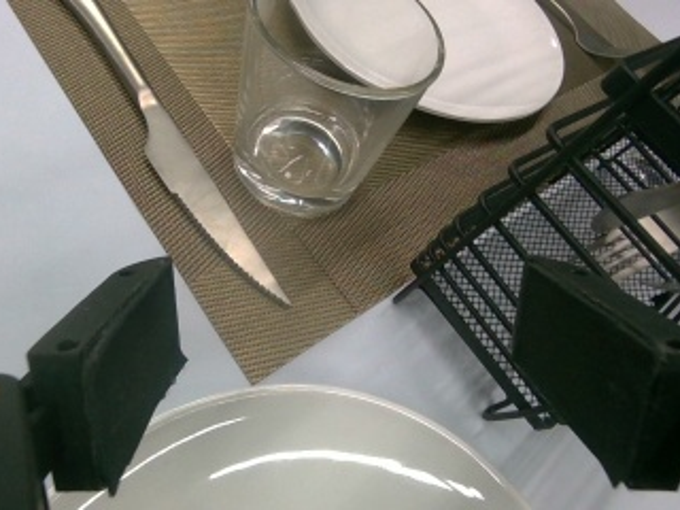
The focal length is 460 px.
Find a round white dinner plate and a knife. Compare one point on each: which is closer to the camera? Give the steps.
Round white dinner plate: pixel (268, 447), depth ≈ 15.9 cm
Knife: pixel (171, 156), depth ≈ 21.6 cm
Compare the depths: 15.9 < 21.6
Answer: round white dinner plate
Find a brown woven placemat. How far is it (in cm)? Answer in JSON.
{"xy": [336, 258], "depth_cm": 21.7}
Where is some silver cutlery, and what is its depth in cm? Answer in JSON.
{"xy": [593, 43], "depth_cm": 37.2}
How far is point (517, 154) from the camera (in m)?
0.284
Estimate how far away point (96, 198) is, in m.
0.201
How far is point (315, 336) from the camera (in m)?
0.196
